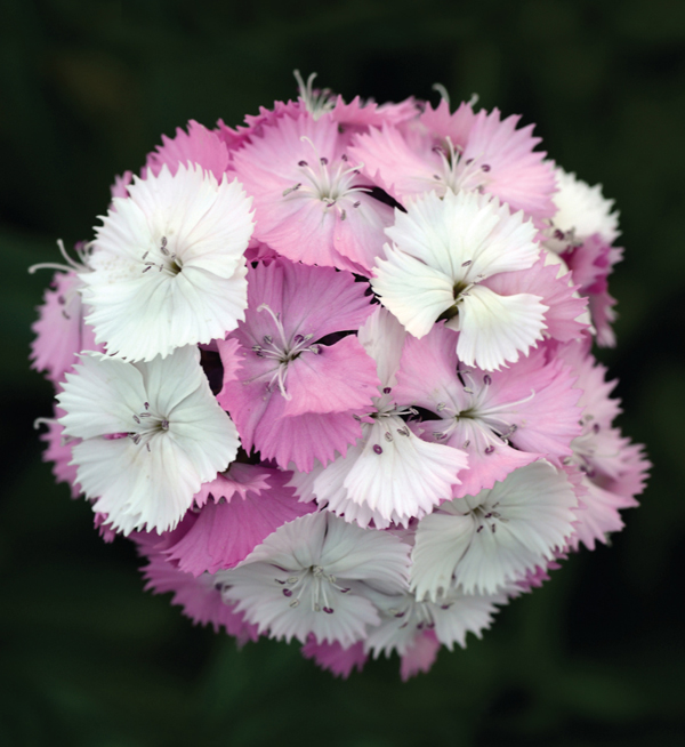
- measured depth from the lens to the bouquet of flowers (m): 0.156
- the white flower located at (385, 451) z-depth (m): 0.160
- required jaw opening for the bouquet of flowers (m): 0.079
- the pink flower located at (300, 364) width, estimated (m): 0.020
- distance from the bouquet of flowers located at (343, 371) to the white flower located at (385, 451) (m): 0.012
